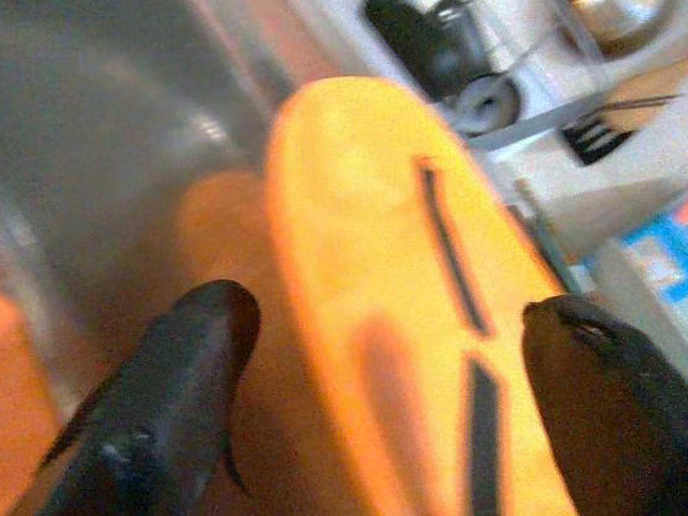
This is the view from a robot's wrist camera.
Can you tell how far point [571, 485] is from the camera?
About 81mm from the camera.
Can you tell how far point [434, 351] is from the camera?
About 142mm from the camera.
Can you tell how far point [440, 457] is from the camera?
About 115mm from the camera.
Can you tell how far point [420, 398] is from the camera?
About 124mm from the camera.
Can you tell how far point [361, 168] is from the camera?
About 167mm from the camera.
